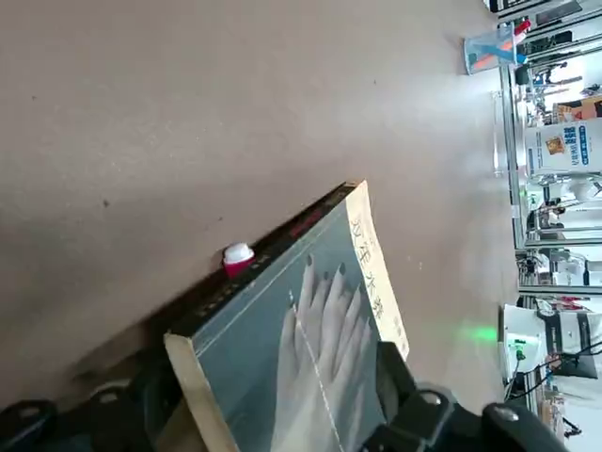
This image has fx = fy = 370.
### In tool terms, how much left/right and up/down until the tool tip points at the book near (273, 358)? (in meters) Answer in a sentence.
I'd say 0.005 m to the left and 0.005 m down.

### Can you tell how far the book near (273, 358) is from the camera? (in meters) Answer in a sentence.
It's about 0.160 m away.

